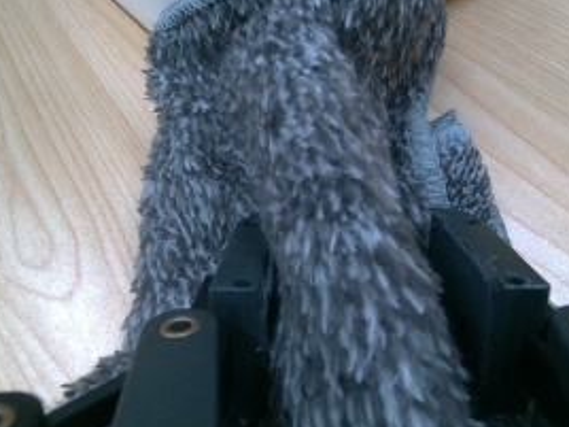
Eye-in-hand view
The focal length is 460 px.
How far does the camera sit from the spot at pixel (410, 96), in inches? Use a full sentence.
From where the picture was taken, the spot at pixel (410, 96) is about 4.8 in away.

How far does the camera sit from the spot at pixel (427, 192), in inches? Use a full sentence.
From where the picture was taken, the spot at pixel (427, 192) is about 3.9 in away.

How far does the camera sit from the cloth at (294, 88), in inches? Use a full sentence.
From where the picture was taken, the cloth at (294, 88) is about 3.4 in away.

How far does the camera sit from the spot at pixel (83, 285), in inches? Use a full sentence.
From where the picture was taken, the spot at pixel (83, 285) is about 4.9 in away.

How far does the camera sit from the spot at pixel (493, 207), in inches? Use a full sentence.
From where the picture was taken, the spot at pixel (493, 207) is about 4.2 in away.

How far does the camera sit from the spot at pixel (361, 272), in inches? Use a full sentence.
From where the picture was taken, the spot at pixel (361, 272) is about 2.6 in away.

